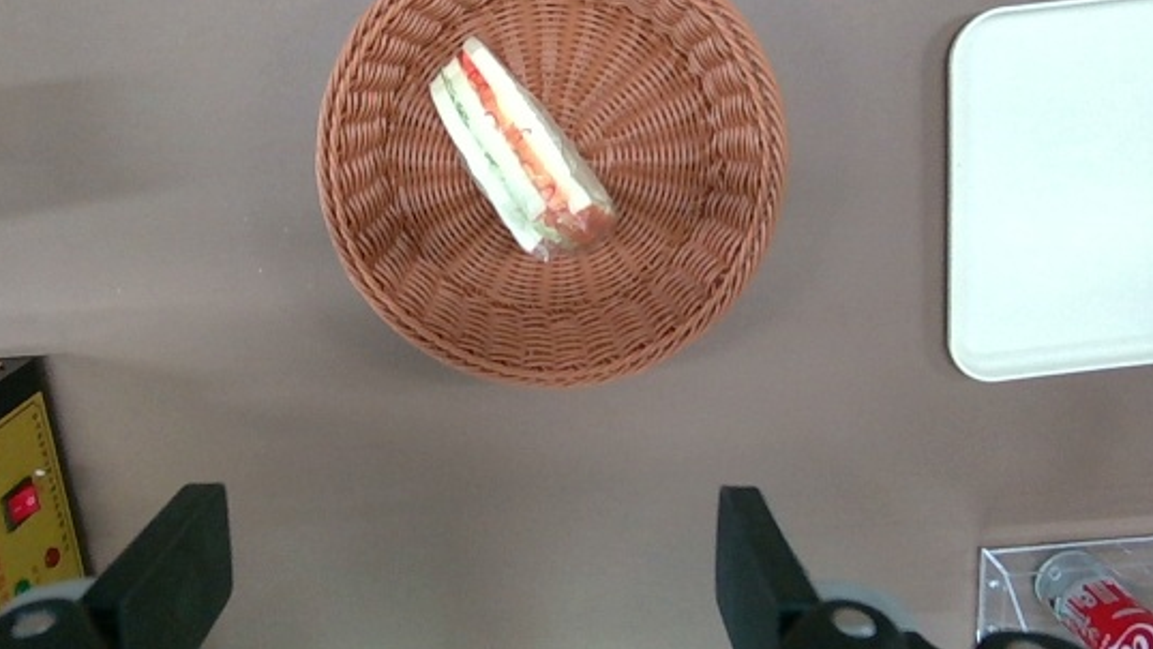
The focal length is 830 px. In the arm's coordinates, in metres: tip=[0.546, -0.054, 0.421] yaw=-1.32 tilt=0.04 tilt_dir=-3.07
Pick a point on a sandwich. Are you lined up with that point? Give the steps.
Sandwich: pixel (519, 155)
Where the gripper would land: (520, 213)
Gap right in the image ≈ -0.001 m
Gap up in the image ≈ 0.029 m
Image right, in the arm's axes = (cos(yaw), sin(yaw)) = (cos(-1.32), sin(-1.32)) = (0.248, -0.969)
Image up, in the arm's axes = (-sin(yaw), cos(yaw)) = (0.969, 0.248)
Move = gap right × image right + gap up × image up = -0.001 × (0.248, -0.969) + 0.029 × (0.969, 0.248) = (0.028, 0.008) m
Target = tip + move = (0.546, -0.054) + (0.028, 0.008) = (0.574, -0.046) m
Length of the move = √(0.028² + 0.008²) = 0.029 m
Lined up (within 0.02 m)? 0.029 ≥ 0.02, so no
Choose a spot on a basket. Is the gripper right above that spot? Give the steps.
Basket: pixel (708, 136)
Where the gripper would land: (520, 213)
Gap right in the image ≈ 0.124 m
Gap up in the image ≈ 0.031 m
Image right, in the arm's axes = (cos(yaw), sin(yaw)) = (cos(-1.32), sin(-1.32)) = (0.248, -0.969)
Image up, in the arm's axes = (-sin(yaw), cos(yaw)) = (0.969, 0.248)
Move = gap right × image right + gap up × image up = 0.124 × (0.248, -0.969) + 0.031 × (0.969, 0.248) = (0.061, -0.112) m
Target = tip + move = (0.546, -0.054) + (0.061, -0.112) = (0.607, -0.166) m
Length of the move = √(0.061² + (-0.112)²) = 0.128 m
Lined up (within 0.02 m)? 0.128 ≥ 0.02, so no
